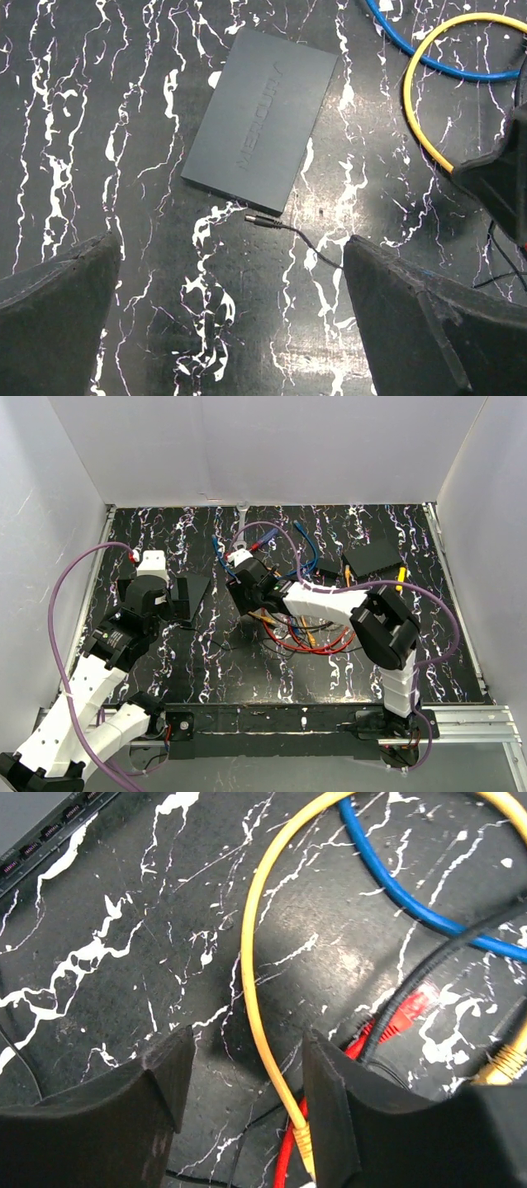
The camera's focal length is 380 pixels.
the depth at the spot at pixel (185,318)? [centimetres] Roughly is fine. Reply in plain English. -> Maybe 35cm.
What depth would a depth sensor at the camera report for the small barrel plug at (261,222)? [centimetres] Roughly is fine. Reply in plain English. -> Close to 36cm.
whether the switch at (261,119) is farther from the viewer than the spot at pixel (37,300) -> yep
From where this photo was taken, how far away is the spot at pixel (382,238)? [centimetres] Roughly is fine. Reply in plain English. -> Around 36cm.
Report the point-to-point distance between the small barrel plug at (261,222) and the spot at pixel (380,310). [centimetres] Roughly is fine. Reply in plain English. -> Just about 25cm.
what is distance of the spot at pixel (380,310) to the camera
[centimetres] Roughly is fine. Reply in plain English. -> Close to 11cm.
